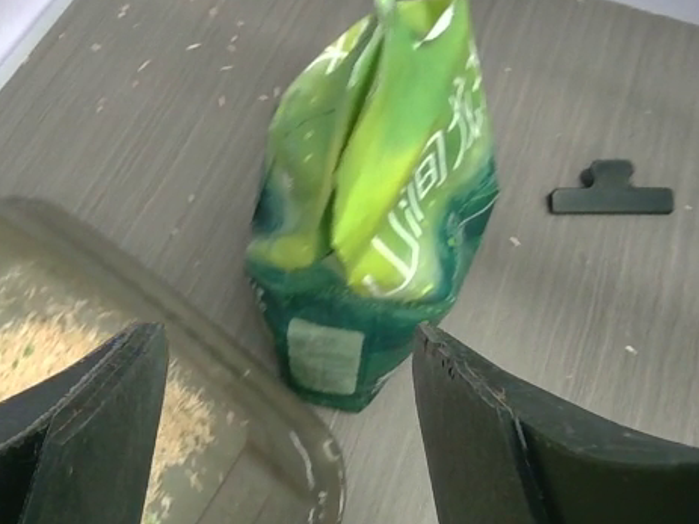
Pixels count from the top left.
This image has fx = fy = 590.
Not the pixel distance, the real one: how far is the spot at pixel (254,443) from the bag seen at (376,201) (cm)? Leave out the unit.
17
Give the depth of the spot at pixel (678,148) relative to the camera. Answer in cm. Leave out the unit.
54
If I drew a straight line from the spot at pixel (518,62) to the spot at pixel (446,320), how long would it be (cm)? Leave out the unit.
27
Calculate the distance from the spot at pixel (678,148) to the spot at pixel (358,370). Answer in cm. Leave out the unit.
37
Which one is deeper in the image, the spot at pixel (518,62) or the bag seen at (376,201)?
spot at pixel (518,62)
What's the depth to the spot at pixel (446,320) (cm)? Leave out the unit.
47
